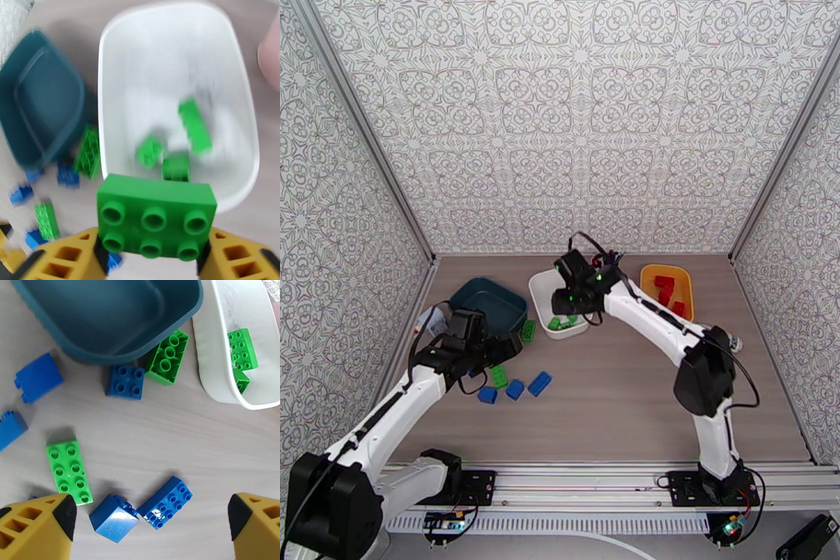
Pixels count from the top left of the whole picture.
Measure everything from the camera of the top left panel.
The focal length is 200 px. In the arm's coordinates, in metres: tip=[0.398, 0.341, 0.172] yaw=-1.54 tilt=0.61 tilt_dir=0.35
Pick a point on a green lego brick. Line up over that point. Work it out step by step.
Green lego brick: at (156, 221)
Where the gripper would land: (160, 238)
Offset right in the image ~ 0.003 m
Offset up in the image ~ 0.017 m
Image right, in the arm's axes = (cos(yaw), sin(yaw)) = (cos(-1.54), sin(-1.54)) = (0.031, -1.000)
Image up, in the arm's axes = (-sin(yaw), cos(yaw)) = (1.000, 0.031)
Move = offset right * image right + offset up * image up = 0.003 * (0.031, -1.000) + 0.017 * (1.000, 0.031) = (0.017, -0.002) m
Target = tip + move = (0.398, 0.341) + (0.017, -0.002) = (0.415, 0.339) m
Distance to move = sqrt(0.017**2 + (-0.002)**2) = 0.017 m
Lined up before moving (within 0.02 m)? 0.017 < 0.02, so yes
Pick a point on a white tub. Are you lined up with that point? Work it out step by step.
White tub: at (156, 79)
Where the gripper would land: (160, 238)
Offset right in the image ~ -0.034 m
Offset up in the image ~ 0.150 m
Image right, in the arm's axes = (cos(yaw), sin(yaw)) = (cos(-1.54), sin(-1.54)) = (0.031, -1.000)
Image up, in the arm's axes = (-sin(yaw), cos(yaw)) = (1.000, 0.031)
Move = offset right * image right + offset up * image up = -0.034 * (0.031, -1.000) + 0.150 * (1.000, 0.031) = (0.149, 0.039) m
Target = tip + move = (0.398, 0.341) + (0.149, 0.039) = (0.547, 0.380) m
Distance to move = sqrt(0.149**2 + 0.039**2) = 0.154 m
Lined up (within 0.02 m)? 0.154 >= 0.02, so no
